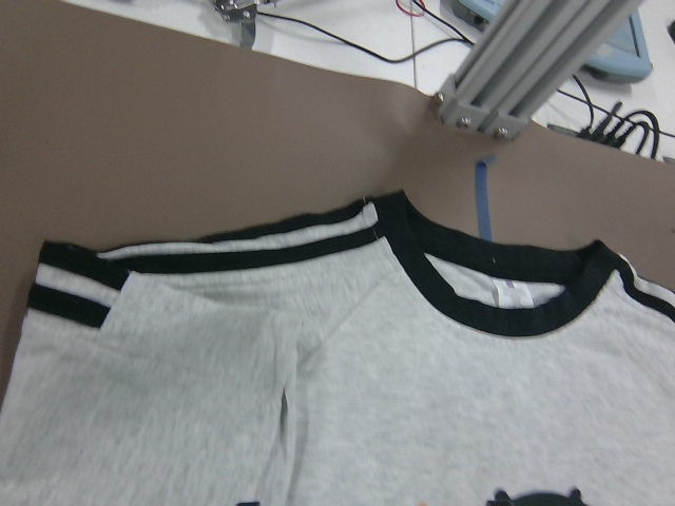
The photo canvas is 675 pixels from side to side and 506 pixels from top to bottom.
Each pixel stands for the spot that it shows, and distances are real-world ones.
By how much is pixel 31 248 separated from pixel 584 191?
383 mm

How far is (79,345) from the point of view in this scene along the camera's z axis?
23.1 centimetres

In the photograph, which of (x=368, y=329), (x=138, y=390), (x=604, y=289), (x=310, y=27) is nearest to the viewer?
(x=138, y=390)

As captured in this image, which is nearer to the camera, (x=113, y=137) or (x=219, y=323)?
(x=219, y=323)

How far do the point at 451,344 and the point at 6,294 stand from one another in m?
0.235

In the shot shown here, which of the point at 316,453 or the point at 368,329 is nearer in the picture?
the point at 316,453

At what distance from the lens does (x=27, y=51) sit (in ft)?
0.964

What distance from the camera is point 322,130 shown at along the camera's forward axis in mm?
336

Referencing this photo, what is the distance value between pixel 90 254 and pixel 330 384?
5.51 inches

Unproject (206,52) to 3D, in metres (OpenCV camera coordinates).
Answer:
(-0.090, -0.140, 0.336)

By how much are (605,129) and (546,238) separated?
9.57 inches

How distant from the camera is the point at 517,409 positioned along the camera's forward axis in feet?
0.936

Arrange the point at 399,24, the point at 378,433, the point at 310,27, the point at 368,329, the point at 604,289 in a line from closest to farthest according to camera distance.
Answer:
the point at 378,433 < the point at 368,329 < the point at 604,289 < the point at 310,27 < the point at 399,24

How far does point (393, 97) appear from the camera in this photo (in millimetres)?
371

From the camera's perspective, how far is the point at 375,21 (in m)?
0.581

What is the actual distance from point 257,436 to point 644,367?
0.263 m

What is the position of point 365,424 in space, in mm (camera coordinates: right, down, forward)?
(14, 87, 255)

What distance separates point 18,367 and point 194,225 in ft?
0.356

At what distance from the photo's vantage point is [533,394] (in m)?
0.293

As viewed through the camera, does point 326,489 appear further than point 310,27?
No

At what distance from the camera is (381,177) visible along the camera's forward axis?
13.14 inches

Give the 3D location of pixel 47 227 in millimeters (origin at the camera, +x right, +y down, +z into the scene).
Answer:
(-149, -15, 251)

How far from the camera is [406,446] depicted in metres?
0.256
